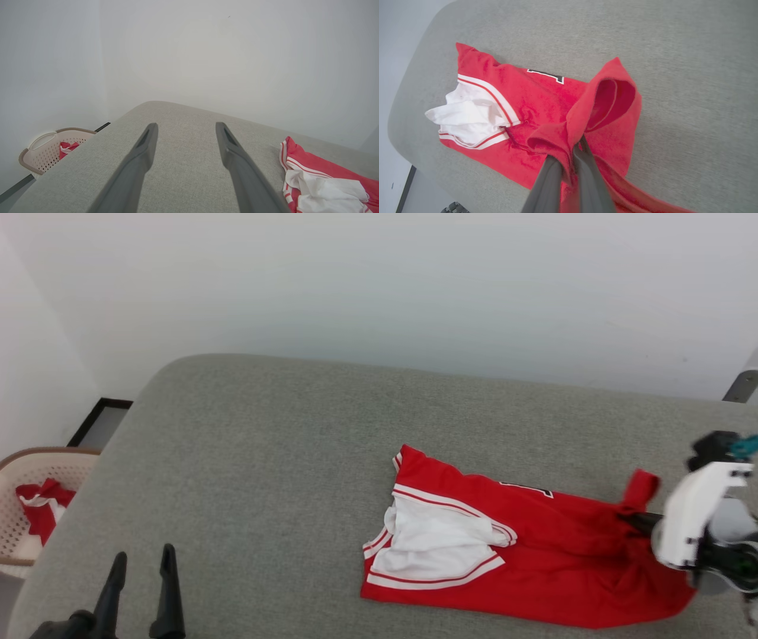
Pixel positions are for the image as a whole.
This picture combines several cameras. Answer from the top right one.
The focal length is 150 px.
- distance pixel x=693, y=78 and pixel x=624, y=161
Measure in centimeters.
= 12.7
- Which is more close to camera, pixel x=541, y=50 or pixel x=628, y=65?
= pixel x=628, y=65
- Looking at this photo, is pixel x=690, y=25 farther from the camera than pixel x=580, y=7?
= no
